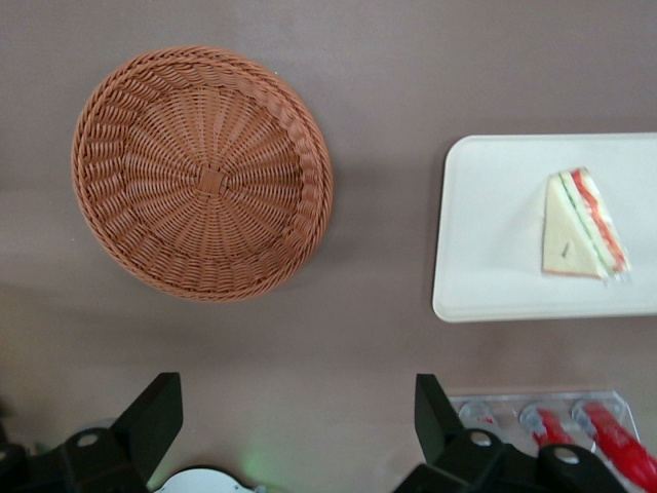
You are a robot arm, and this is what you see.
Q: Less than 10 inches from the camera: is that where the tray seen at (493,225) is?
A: no
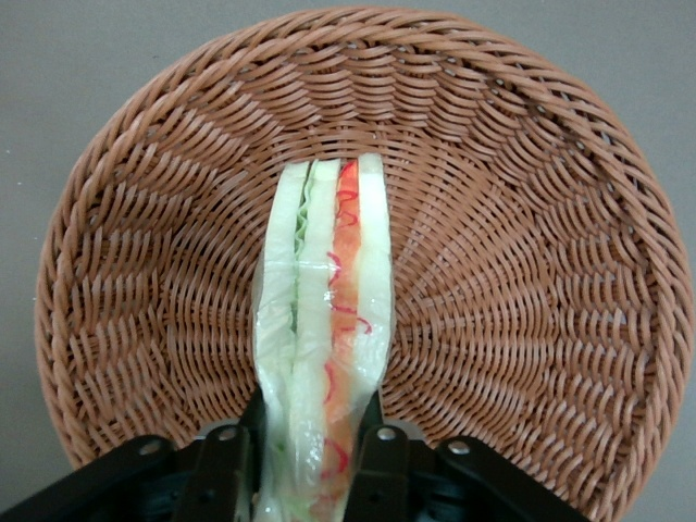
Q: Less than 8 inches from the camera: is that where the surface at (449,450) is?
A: yes
